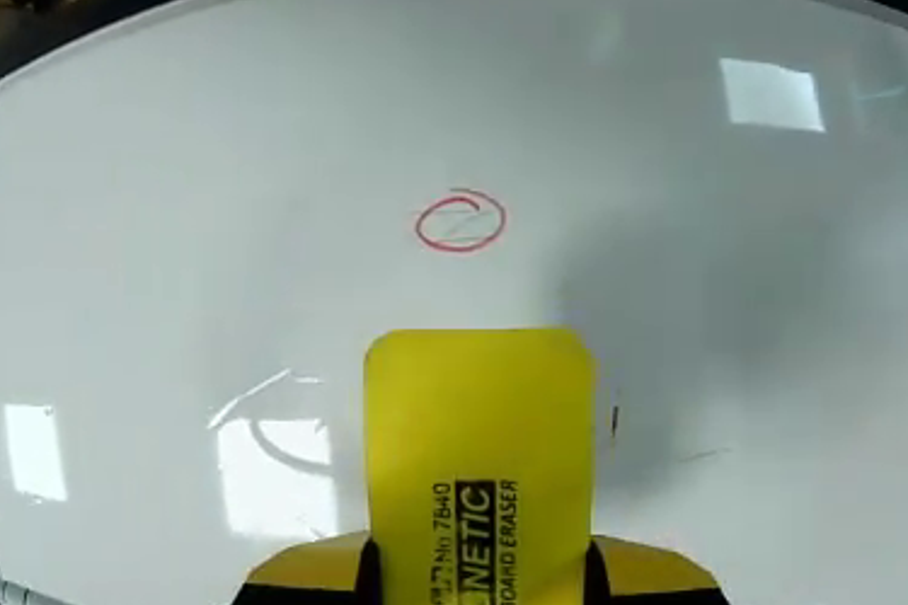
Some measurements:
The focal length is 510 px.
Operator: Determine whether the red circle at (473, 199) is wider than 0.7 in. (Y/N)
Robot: Y.
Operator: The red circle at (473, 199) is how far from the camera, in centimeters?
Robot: The red circle at (473, 199) sits about 21.4 cm away.
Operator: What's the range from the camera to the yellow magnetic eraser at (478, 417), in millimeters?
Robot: Estimated at 96 mm.
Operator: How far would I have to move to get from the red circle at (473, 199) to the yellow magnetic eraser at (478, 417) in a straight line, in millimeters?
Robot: Somewhere around 137 mm.
